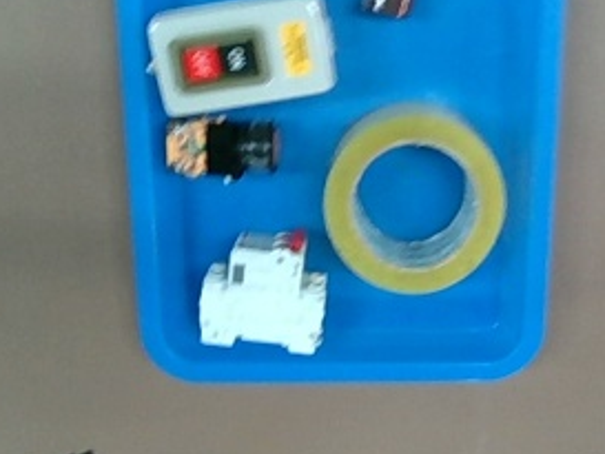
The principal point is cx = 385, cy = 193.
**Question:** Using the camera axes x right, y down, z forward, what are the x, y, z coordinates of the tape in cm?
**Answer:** [1.6, 4.6, 53.6]

